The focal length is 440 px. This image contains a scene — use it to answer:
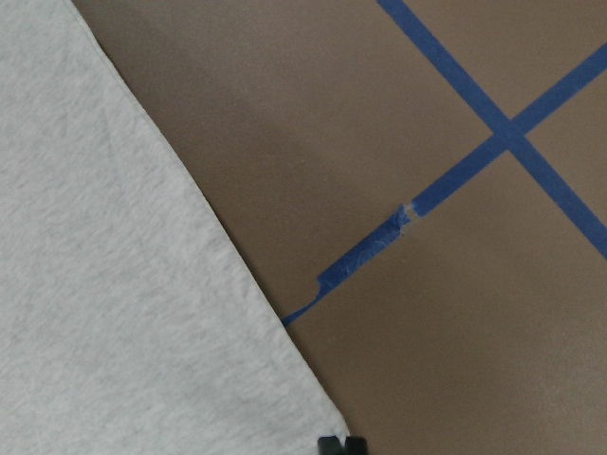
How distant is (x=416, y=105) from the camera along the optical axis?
0.729 feet

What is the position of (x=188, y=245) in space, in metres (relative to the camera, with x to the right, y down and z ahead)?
(-0.060, 0.010, 0.225)

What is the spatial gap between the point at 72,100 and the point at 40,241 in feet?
0.264

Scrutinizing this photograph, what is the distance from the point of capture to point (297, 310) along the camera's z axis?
22.2 centimetres

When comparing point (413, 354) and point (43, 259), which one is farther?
point (43, 259)

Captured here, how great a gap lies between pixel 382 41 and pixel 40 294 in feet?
0.742

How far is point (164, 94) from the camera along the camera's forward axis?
239 mm

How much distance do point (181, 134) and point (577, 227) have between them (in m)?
0.204

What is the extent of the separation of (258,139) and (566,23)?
165 mm

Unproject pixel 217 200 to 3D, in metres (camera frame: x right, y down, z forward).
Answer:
(-0.046, -0.014, 0.231)

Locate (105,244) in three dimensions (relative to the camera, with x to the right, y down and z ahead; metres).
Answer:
(-0.106, 0.010, 0.235)

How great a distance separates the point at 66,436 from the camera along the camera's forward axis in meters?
0.227

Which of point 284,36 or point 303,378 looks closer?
point 303,378

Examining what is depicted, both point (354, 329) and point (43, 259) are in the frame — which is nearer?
point (354, 329)

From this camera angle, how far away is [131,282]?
0.754ft

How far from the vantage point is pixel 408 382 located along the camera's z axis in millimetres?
213

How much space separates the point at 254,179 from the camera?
0.752 ft

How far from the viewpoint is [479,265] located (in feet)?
0.699

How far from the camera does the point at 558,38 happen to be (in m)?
0.217

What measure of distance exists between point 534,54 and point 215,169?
171 millimetres

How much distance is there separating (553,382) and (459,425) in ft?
0.158
